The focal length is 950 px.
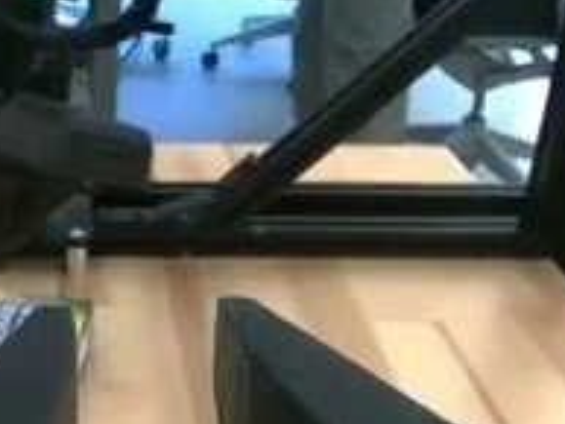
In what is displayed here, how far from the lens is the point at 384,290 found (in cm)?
60.8

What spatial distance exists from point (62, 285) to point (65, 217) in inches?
2.04

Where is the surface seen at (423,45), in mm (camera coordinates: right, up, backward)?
(77, 97, -581)

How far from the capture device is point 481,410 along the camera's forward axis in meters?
0.514

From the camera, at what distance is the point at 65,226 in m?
0.590

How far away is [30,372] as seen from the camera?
3.22 inches

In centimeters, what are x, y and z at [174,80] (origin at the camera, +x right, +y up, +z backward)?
(-38.2, 45.8, -329.8)

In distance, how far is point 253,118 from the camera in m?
3.042

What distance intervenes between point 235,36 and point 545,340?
10.145 feet

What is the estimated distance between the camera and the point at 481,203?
2.256 ft

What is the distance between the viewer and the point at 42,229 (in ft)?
1.927

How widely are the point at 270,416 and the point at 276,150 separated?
1.724 ft

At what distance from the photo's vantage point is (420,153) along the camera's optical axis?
31.51 inches

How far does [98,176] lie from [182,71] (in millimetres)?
3129

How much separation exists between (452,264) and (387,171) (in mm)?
131

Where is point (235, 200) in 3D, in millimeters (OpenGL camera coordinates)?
(-32, 8, -618)

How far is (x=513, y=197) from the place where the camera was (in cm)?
68.8
